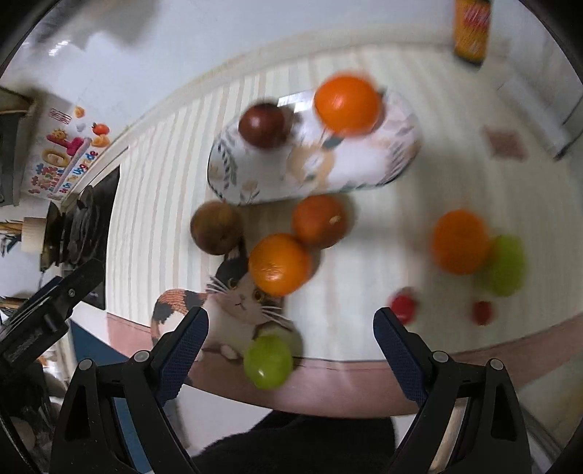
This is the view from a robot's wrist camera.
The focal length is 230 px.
Would the left-right distance between the brown fruit at pixel (x=215, y=227) and the dark orange fruit at pixel (x=319, y=220) start shrinking if the brown fruit at pixel (x=215, y=227) rolled toward the right of the picture?
yes
If a sideways scanning beam hits the brown fruit at pixel (x=215, y=227) after the dark orange fruit at pixel (x=319, y=220), is it travelling toward the left or right?
left
